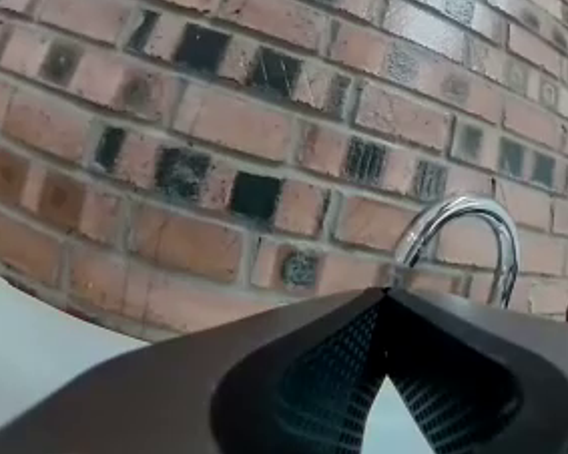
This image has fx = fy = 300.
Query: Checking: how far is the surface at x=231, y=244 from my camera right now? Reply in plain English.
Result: 30.6cm, roughly.
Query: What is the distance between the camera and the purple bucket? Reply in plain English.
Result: I can't see the purple bucket here.
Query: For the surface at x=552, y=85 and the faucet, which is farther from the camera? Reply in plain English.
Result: The farther one is the surface at x=552, y=85.
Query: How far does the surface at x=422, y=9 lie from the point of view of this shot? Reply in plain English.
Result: Its depth is about 27.7cm.
